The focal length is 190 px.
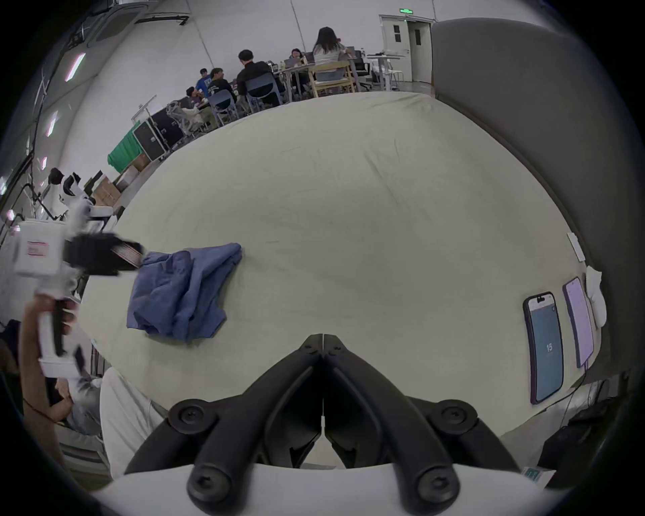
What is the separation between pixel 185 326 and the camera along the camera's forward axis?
22.9cm

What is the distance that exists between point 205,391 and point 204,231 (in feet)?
1.078

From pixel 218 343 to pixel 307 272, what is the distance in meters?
0.170

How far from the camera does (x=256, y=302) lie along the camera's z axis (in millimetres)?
260

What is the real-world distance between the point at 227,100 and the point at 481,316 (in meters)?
3.810

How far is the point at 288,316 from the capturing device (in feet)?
0.789

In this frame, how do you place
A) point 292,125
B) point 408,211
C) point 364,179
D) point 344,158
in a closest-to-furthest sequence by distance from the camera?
1. point 408,211
2. point 364,179
3. point 344,158
4. point 292,125

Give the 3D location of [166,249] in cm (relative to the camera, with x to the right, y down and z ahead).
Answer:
(-40.2, -2.4, 38.9)

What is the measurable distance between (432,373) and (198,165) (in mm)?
997

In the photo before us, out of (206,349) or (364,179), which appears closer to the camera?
(206,349)

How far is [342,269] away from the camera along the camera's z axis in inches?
10.34

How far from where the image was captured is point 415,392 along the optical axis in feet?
0.525

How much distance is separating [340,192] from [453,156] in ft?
1.063

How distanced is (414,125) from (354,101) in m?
0.438

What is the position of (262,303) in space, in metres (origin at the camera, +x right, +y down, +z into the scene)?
(-0.084, 0.064, 0.257)

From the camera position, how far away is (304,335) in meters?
0.223

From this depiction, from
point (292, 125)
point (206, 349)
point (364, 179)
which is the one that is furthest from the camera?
point (292, 125)

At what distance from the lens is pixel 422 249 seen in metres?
0.253

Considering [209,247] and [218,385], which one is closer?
[218,385]

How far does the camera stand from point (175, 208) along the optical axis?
496mm

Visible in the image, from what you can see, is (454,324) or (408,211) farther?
(408,211)

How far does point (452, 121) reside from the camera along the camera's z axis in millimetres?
491

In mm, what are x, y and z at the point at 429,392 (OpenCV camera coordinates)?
(118, 148, 156)
